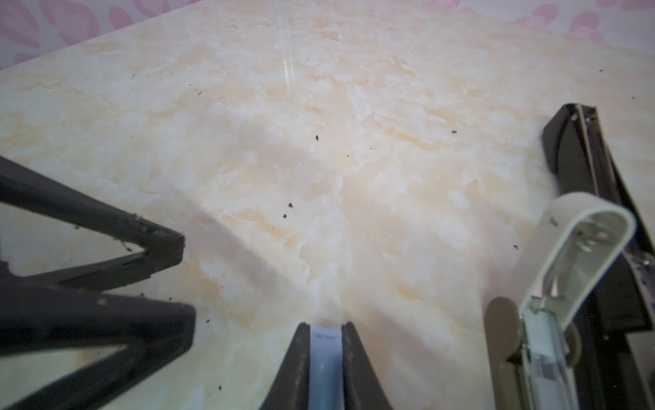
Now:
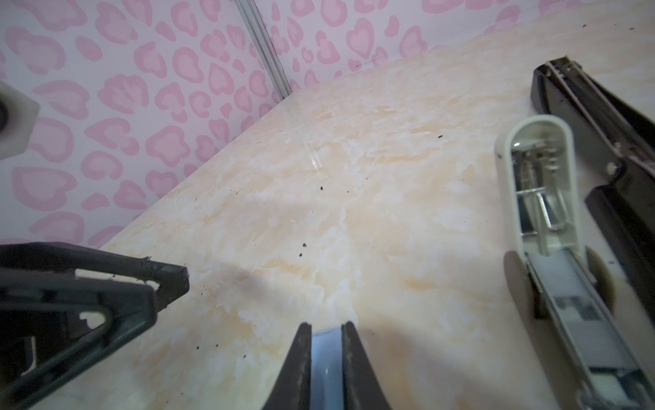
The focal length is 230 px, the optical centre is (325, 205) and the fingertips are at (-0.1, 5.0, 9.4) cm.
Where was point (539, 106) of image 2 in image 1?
[550, 145]
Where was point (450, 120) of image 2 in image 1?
[467, 116]
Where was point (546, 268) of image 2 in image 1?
[532, 325]
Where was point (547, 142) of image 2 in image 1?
[594, 225]
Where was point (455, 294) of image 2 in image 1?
[439, 312]
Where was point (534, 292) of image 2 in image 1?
[519, 344]
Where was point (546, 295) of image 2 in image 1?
[527, 349]
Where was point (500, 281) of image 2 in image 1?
[477, 311]
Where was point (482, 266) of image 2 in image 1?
[466, 291]
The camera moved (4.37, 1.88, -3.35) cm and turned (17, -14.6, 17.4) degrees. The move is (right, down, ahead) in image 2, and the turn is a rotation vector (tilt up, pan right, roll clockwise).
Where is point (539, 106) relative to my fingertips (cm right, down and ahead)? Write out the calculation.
In image 1: (550, 145)
Lens distortion: small
Corrected for the turn = (550, 145) rotated by (-17, 14.6, -17.4) degrees = (643, 117)
Parallax in x = 643 - 539 = 104 px
Pixels from centre = 643 - 325 = 318 px
Depth = (focal length * move right - pixels from centre * move ahead) / parallax = (230 * 4.37 - 318 * (-3.35)) / 104 = (1005.1 - (-1065.3)) / 104 = 2070.4 / 104 = 19.9 cm
Right of the camera ≈ 18.6 cm
Down from the camera ≈ -8.1 cm
Offset = (right, down, depth) - fingertips = (18.6, -8.1, 19.9) - (-0.1, 5.0, 9.4) = (18.7, -13.1, 10.5) cm
If I closed now, would that point be between the fingertips? no
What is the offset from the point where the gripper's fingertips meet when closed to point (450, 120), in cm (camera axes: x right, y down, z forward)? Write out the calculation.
In image 1: (467, 116)
Lens distortion: small
Corrected for the turn = (467, 116) rotated by (-17, 14.6, -17.4) degrees = (514, 128)
Parallax in x = 514 - 450 = 64 px
Pixels from centre = 514 - 325 = 189 px
Depth = (focal length * move right - pixels from centre * move ahead) / parallax = (230 * 4.37 - 189 * (-3.35)) / 64 = (1005.1 - (-633.15)) / 64 = 1638.25 / 64 = 25.6 cm
Right of the camera ≈ 14.0 cm
Down from the camera ≈ -8.9 cm
Offset = (right, down, depth) - fingertips = (14.0, -8.9, 25.6) - (-0.1, 5.0, 9.4) = (14.1, -13.9, 16.2) cm
If I closed now, would that point be between the fingertips? no
